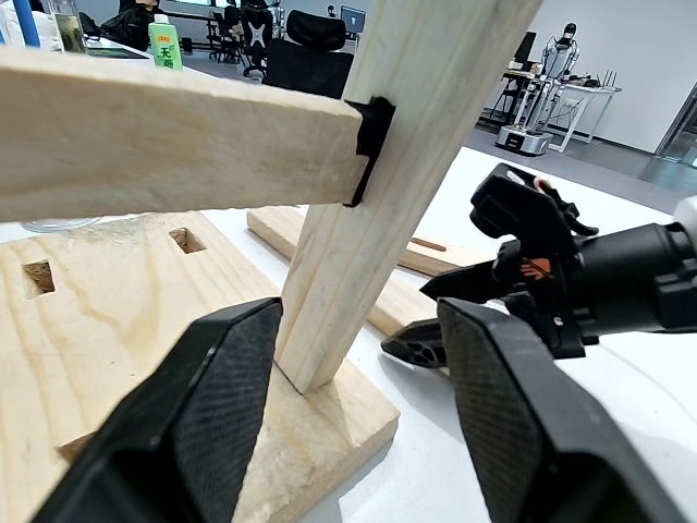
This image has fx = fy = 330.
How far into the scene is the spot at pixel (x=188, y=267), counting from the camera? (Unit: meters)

0.21

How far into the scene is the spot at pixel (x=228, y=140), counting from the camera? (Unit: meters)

0.07

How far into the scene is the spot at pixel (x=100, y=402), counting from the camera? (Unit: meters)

0.14

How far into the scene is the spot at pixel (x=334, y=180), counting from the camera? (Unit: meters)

0.09

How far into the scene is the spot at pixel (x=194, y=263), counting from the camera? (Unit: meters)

0.22

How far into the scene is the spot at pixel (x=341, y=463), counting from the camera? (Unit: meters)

0.13

